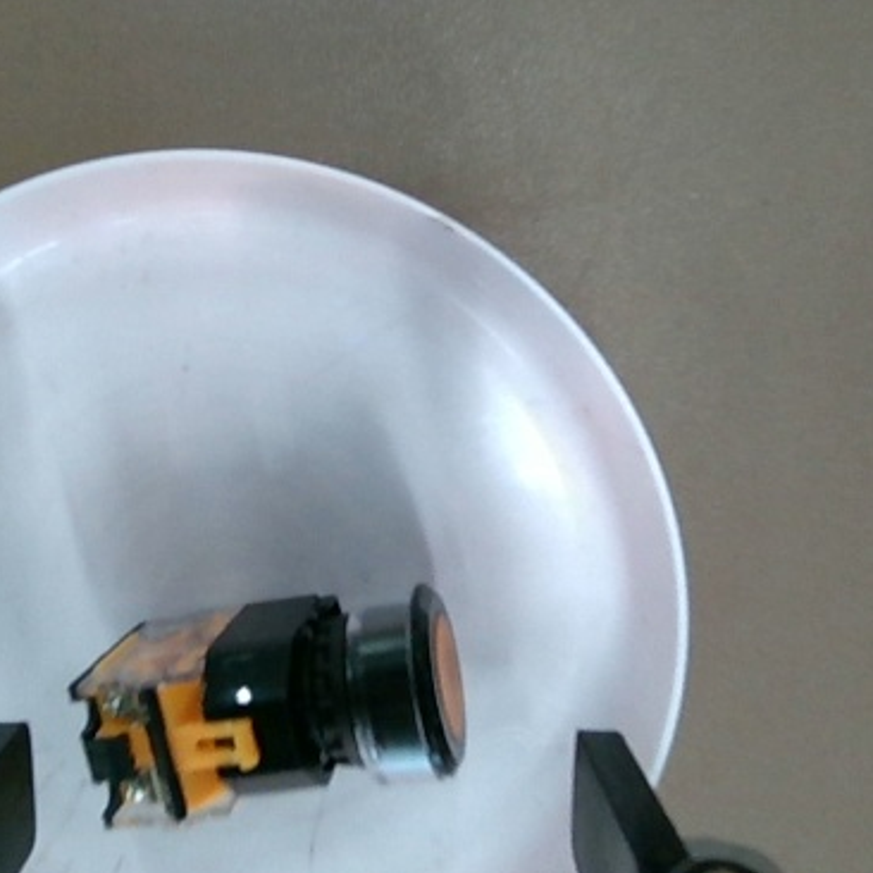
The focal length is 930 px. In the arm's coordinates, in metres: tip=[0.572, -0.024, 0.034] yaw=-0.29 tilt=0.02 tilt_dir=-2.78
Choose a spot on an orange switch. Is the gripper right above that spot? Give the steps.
Orange switch: pixel (273, 700)
Going straight down, the gripper lands at: (312, 752)
Gap right in the image ≈ -0.007 m
Gap up in the image ≈ 0.012 m
Image right, in the arm's axes = (cos(yaw), sin(yaw)) = (cos(-0.29), sin(-0.29)) = (0.958, -0.286)
Image up, in the arm's axes = (-sin(yaw), cos(yaw)) = (0.286, 0.958)
Move = gap right * image right + gap up * image up = -0.007 * (0.958, -0.286) + 0.012 * (0.286, 0.958) = (-0.003, 0.013) m
Target = tip + move = (0.572, -0.024) + (-0.003, 0.013) = (0.569, -0.011) m
Length of the move = sqrt((-0.003)^2 + 0.013^2) = 0.013 m
Lined up (within 0.02 m)? 0.013 < 0.02, so yes
